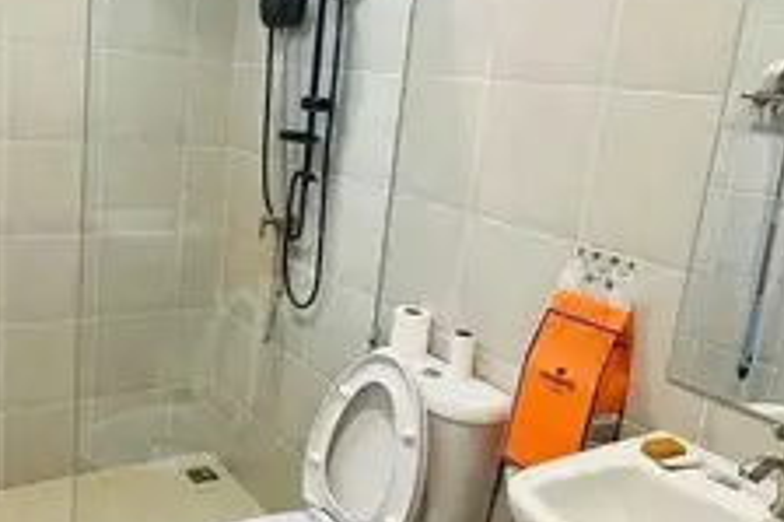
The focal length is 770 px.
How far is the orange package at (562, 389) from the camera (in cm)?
146.7
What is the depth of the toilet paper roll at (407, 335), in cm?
185.6
